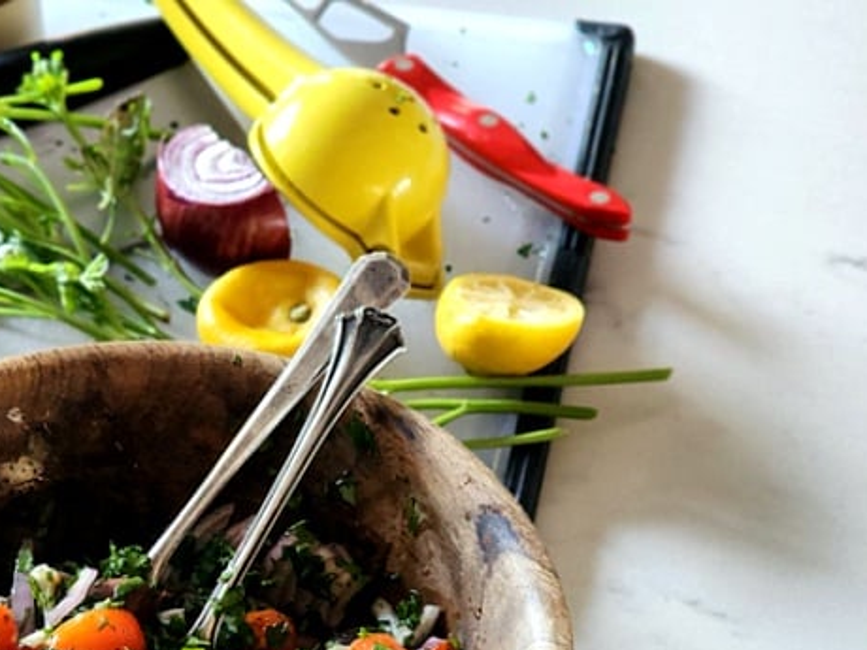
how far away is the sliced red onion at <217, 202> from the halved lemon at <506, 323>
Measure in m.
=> 0.138 m
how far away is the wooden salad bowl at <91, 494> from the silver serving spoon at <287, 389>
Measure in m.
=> 0.089 m
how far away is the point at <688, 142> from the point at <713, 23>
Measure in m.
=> 0.092 m
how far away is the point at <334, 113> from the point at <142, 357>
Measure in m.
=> 0.210 m
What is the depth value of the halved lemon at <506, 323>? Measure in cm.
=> 101.2 cm
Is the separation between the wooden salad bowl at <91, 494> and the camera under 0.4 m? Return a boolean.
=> false
